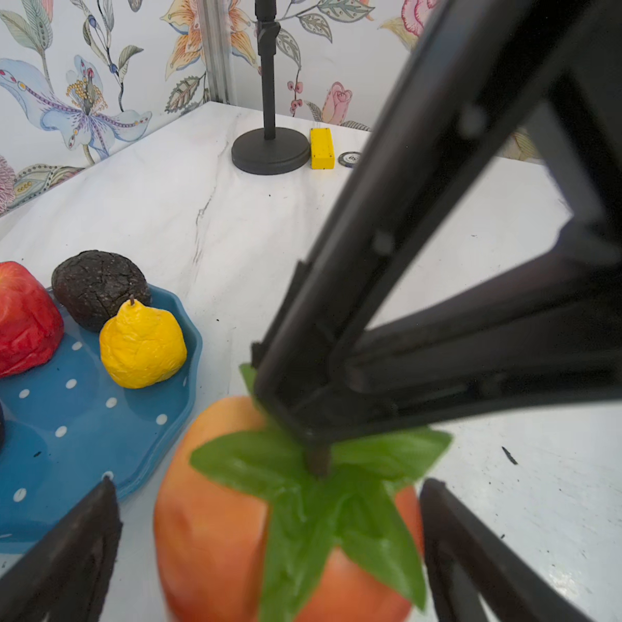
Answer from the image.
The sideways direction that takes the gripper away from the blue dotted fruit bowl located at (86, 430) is right.
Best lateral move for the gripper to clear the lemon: right.
